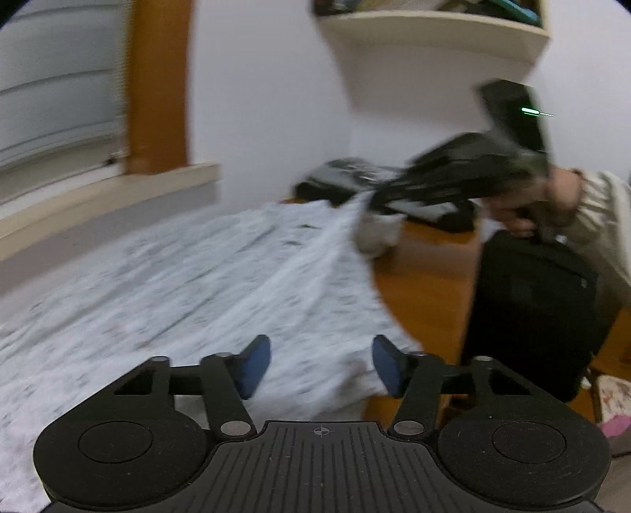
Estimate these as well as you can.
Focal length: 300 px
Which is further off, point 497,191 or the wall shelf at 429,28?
the wall shelf at 429,28
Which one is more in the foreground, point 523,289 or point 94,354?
point 94,354
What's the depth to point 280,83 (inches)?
20.5 inches
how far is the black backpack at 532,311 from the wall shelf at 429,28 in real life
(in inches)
27.7 inches
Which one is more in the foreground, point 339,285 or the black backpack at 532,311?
point 339,285
